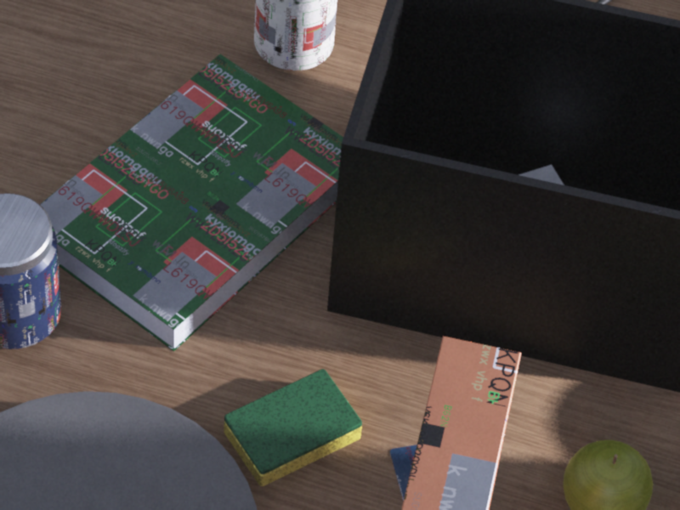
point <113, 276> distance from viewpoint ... 1.95 metres
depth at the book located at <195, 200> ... 2.00 metres
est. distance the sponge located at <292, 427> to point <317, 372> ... 0.06 metres
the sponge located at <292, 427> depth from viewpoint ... 1.88 metres
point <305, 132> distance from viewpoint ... 2.05 metres
